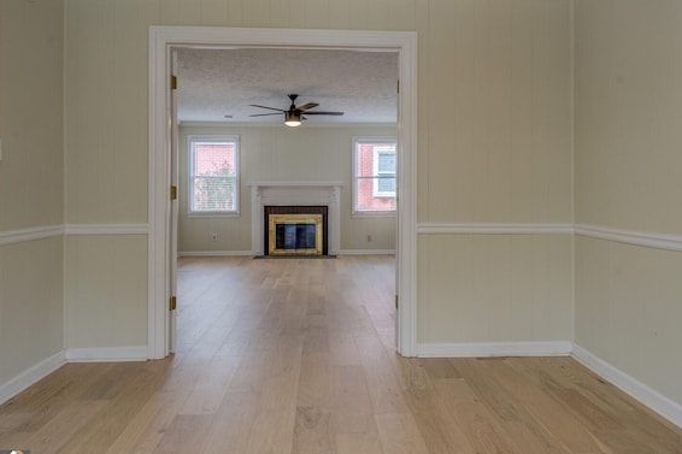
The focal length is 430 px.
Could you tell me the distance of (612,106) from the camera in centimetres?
252

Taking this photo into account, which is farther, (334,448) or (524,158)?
(524,158)

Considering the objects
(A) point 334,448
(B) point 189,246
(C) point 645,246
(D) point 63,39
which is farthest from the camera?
(B) point 189,246

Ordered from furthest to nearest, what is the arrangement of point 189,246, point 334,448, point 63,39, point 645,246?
point 189,246 > point 63,39 > point 645,246 > point 334,448

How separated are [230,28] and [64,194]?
4.99ft

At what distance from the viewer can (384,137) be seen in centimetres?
838

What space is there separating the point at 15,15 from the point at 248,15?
4.19ft

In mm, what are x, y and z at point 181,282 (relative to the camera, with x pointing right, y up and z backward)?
(-2090, -723, -5664)

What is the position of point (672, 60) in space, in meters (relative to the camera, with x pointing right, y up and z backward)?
(1.60, 0.80, -2.08)

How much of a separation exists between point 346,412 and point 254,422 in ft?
1.46

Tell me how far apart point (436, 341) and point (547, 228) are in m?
1.08

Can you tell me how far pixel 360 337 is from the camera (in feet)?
10.8

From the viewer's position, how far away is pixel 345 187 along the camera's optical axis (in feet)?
27.6

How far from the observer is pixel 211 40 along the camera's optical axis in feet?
9.13

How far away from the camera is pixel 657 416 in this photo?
215cm

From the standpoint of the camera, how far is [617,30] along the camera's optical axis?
247 cm

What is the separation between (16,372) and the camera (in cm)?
236

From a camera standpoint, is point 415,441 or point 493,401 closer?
point 415,441

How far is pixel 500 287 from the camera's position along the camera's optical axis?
2.96 m

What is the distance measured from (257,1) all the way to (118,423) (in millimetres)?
2555

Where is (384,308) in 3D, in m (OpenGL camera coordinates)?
(0.43, -0.79, -4.21)

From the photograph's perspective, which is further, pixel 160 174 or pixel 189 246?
pixel 189 246

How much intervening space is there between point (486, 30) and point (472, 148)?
2.61ft
